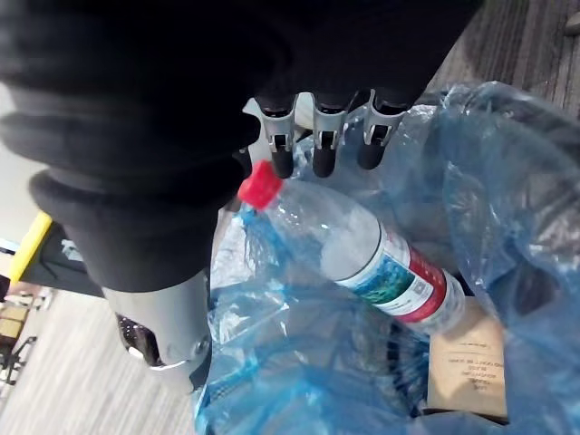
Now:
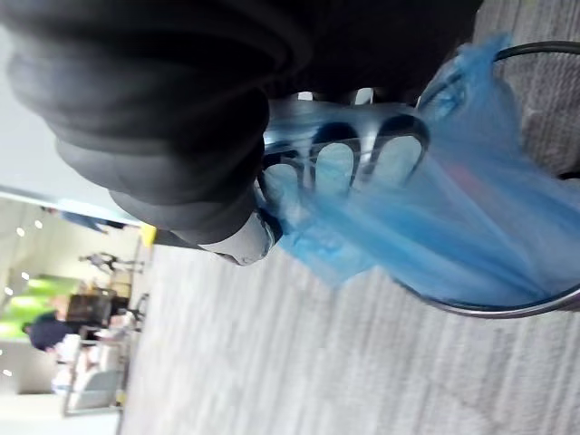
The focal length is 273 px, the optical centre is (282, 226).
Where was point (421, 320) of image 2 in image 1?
out of view
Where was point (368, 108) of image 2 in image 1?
moved
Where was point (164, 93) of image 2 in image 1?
on the gripper
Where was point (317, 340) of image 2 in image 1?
out of view
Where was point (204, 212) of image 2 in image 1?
on the gripper
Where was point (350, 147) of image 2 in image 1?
moved
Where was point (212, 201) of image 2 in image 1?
on the gripper
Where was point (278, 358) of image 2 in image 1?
out of view
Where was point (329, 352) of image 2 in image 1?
out of view
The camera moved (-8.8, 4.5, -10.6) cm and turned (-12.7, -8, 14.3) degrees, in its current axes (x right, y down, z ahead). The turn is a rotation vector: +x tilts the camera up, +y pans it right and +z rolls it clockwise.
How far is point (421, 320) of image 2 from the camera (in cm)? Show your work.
Same point in image 1: out of view, so can't triangulate
Estimated depth ~ 52.4 cm
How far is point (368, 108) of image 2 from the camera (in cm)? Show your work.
Same point in image 1: it moved, so can't triangulate
Estimated depth ~ 8.5 cm
